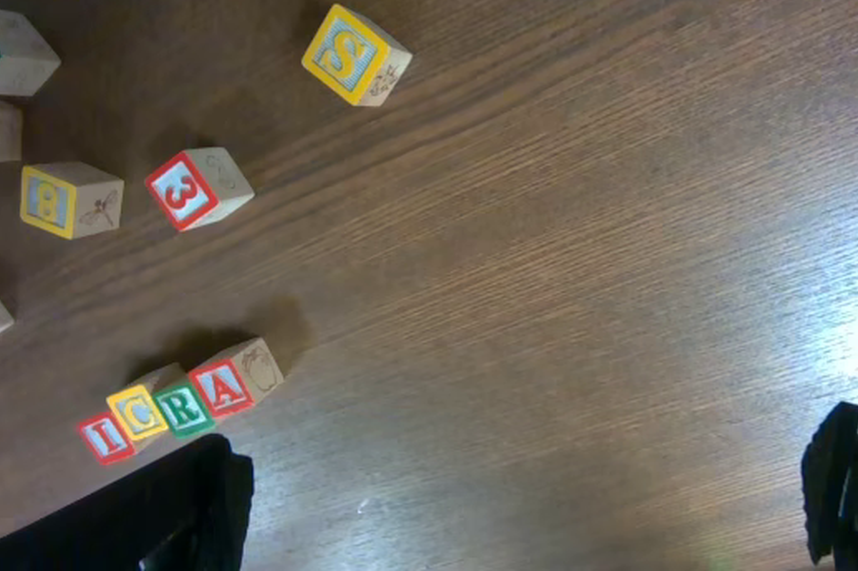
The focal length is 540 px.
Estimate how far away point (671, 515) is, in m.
0.30
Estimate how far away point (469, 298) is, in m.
0.28
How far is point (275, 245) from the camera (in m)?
0.29
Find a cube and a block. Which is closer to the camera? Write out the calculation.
Cube: at (199, 187), depth: about 25.8 cm
Block: at (355, 58), depth: about 22.9 cm
Comparison: 22.9 < 25.8
Closer: block
